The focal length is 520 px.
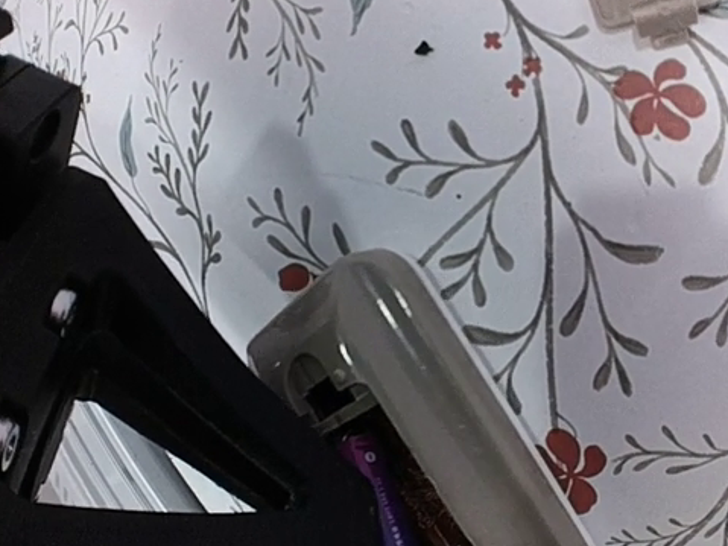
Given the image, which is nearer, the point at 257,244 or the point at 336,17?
the point at 336,17

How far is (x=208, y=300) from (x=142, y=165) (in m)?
0.055

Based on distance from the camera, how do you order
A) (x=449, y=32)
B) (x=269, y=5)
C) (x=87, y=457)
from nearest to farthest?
(x=449, y=32) < (x=269, y=5) < (x=87, y=457)

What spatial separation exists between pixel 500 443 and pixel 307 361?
40 millimetres

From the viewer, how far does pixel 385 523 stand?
0.288 ft

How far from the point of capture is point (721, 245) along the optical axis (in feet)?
0.240

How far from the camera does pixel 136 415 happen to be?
9.7 centimetres

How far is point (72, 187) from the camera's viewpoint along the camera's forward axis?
7.3 cm

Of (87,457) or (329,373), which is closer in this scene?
(329,373)

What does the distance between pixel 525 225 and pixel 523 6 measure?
43 mm

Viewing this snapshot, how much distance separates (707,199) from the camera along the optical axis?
0.074 m

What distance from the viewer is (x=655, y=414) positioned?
8.3cm

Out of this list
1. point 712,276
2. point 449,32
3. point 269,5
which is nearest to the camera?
point 712,276

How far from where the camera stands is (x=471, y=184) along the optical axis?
99mm

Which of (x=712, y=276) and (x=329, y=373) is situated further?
(x=329, y=373)

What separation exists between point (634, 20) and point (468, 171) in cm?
4.3

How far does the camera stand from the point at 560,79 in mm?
86

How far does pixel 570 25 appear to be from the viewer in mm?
83

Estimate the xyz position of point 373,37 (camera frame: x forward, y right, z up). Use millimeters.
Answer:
(107, 2, 52)

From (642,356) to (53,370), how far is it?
9.7 centimetres

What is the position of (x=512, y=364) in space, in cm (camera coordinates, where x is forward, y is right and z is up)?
(9.8, 2.9, -1.8)

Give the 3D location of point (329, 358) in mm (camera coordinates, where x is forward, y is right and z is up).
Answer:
(97, -7, -16)

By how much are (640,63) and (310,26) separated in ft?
0.249
